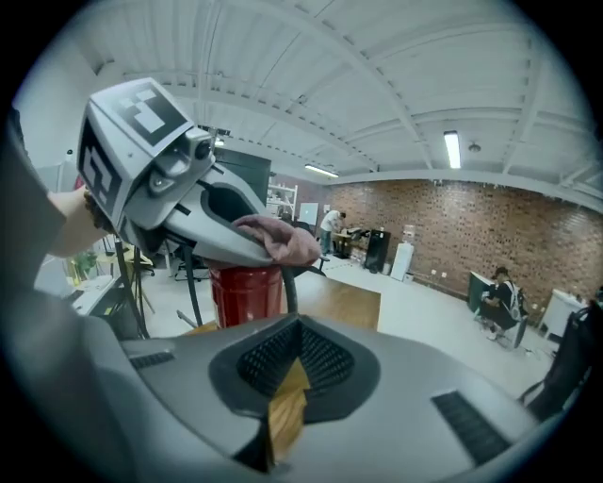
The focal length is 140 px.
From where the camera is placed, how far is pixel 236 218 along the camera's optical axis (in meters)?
0.16

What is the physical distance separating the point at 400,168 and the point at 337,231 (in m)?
2.59

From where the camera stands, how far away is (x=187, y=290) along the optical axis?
1.68 metres

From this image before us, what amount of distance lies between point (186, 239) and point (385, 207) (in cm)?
422.4

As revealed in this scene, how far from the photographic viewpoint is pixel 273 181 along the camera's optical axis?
12.603ft

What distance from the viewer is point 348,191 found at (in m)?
4.54

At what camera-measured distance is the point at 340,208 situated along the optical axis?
4.77 meters

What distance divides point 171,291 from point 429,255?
483.7cm

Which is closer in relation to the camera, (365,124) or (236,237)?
(236,237)

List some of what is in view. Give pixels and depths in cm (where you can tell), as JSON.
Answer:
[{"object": "black hose", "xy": [292, 296], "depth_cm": 18.4}, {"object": "red fire extinguisher", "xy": [247, 294], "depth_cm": 18.0}, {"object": "brick wall", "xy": [479, 240]}]

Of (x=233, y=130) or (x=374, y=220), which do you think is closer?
(x=233, y=130)

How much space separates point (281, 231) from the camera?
13.8 centimetres

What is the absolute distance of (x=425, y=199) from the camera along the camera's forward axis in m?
2.62

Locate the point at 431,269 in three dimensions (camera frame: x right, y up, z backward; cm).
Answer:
(291.8, -67.8, -246.2)

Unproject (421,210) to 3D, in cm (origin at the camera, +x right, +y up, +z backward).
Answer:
(281.9, 65.2, -269.9)

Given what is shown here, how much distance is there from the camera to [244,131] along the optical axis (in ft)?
8.56

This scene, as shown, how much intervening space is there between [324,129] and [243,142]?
6.694 feet

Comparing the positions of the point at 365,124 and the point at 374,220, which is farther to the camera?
the point at 374,220
